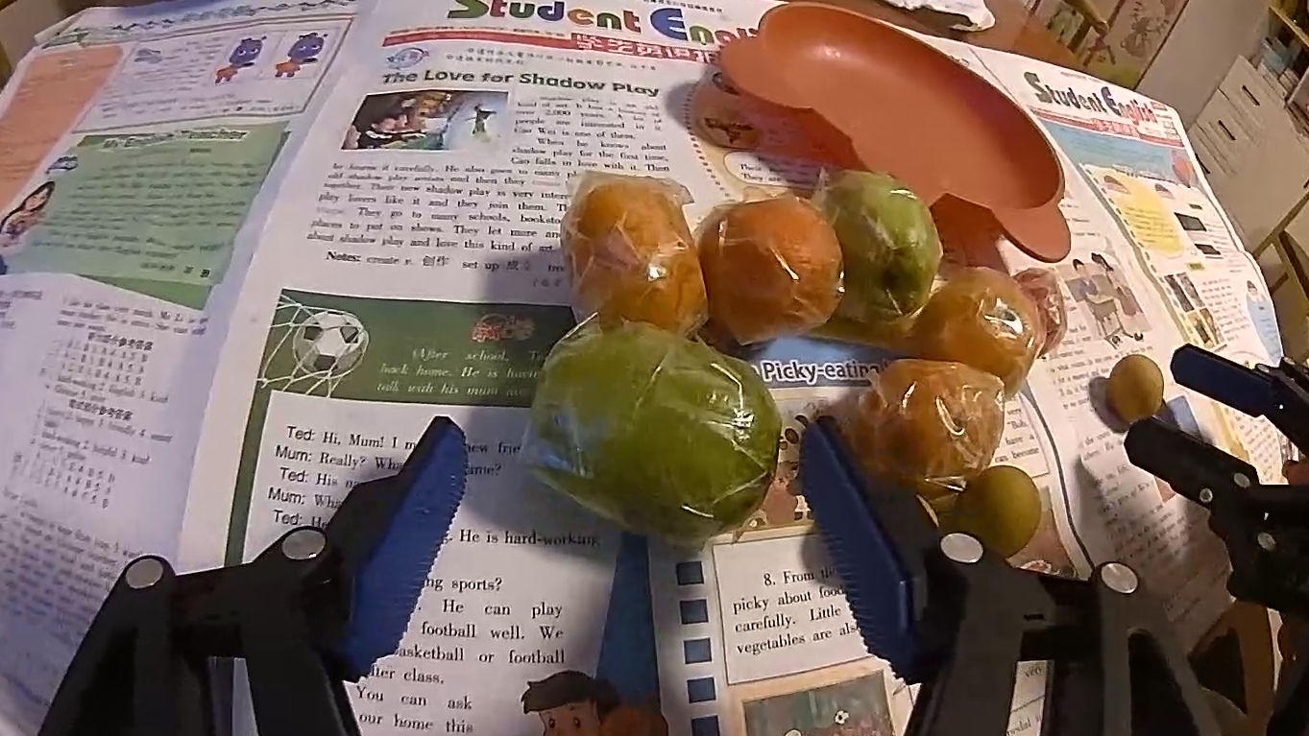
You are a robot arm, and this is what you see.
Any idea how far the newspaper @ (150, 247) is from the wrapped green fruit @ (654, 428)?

7.0 inches

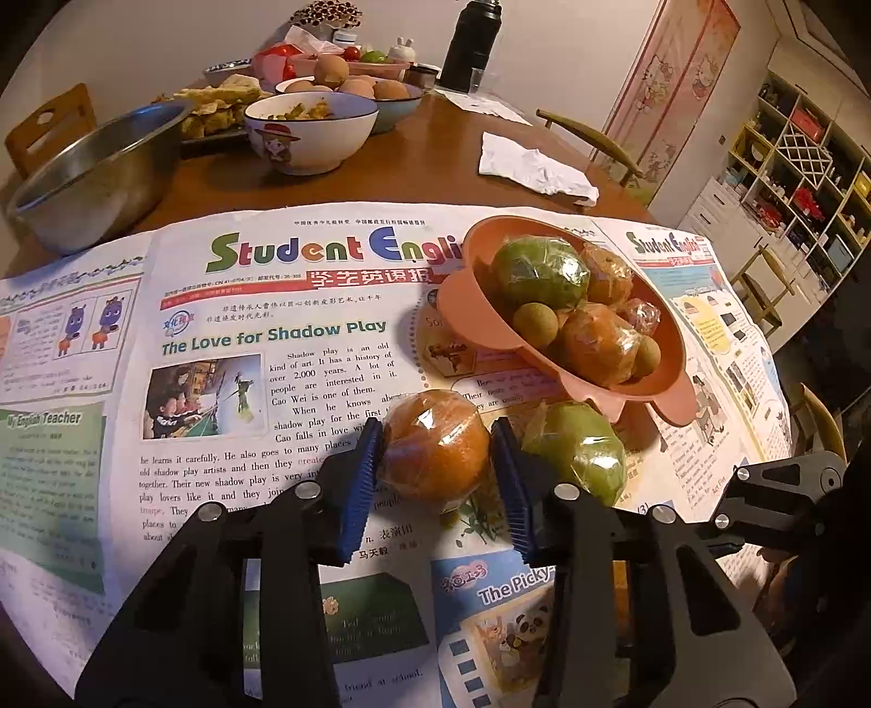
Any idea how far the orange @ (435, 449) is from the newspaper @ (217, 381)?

3.8 inches

